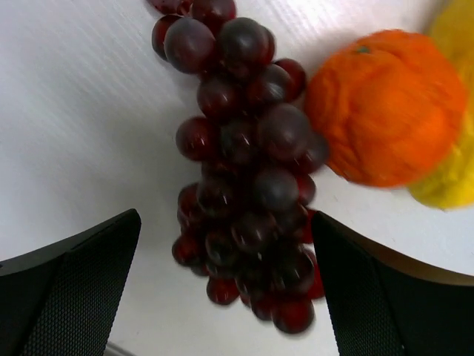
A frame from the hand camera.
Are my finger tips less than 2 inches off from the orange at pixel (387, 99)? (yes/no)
no
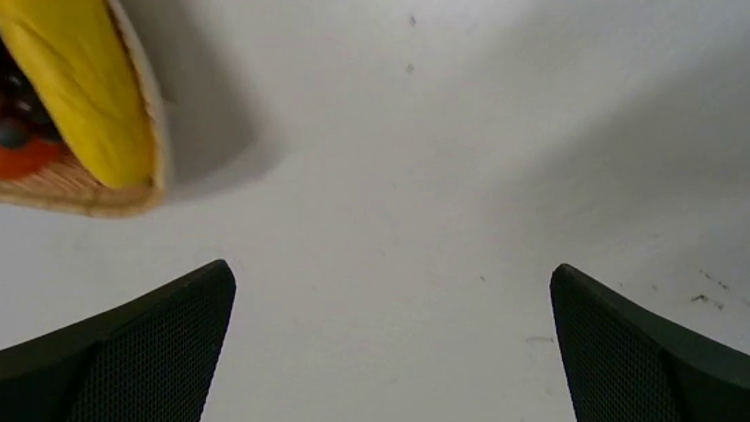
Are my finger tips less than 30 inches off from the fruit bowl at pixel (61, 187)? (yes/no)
yes
